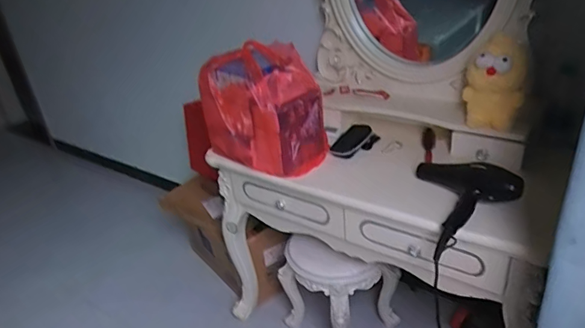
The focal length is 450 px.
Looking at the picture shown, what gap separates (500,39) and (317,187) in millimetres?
573

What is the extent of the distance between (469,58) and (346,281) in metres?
0.709

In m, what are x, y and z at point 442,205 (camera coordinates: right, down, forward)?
(0.346, 0.096, 1.046)

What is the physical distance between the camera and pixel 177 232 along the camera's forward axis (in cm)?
211.2

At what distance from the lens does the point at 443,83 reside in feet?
4.282

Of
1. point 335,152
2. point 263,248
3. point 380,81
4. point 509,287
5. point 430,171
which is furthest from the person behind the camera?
point 263,248

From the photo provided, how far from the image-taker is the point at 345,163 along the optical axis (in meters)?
1.252

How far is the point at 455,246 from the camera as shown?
943mm

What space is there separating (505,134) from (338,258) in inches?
22.48

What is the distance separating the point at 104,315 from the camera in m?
2.304

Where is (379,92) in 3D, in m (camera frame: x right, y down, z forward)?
(0.272, -0.225, 1.417)

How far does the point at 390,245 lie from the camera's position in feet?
3.658

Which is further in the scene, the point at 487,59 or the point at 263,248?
the point at 263,248

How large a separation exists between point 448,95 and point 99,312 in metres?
1.984

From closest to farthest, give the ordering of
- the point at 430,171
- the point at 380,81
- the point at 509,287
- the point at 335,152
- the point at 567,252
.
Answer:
the point at 567,252, the point at 509,287, the point at 430,171, the point at 335,152, the point at 380,81

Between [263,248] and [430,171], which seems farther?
[263,248]

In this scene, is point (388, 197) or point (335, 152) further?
point (335, 152)

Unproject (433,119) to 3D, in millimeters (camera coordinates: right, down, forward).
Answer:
(410, -129, 1324)

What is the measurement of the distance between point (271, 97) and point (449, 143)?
508mm

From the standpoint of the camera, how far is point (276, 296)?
178.1 cm

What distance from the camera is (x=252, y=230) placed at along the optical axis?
1.649 m

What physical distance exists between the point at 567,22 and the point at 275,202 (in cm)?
86.7

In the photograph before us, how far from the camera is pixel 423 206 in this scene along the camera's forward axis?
106.6 centimetres
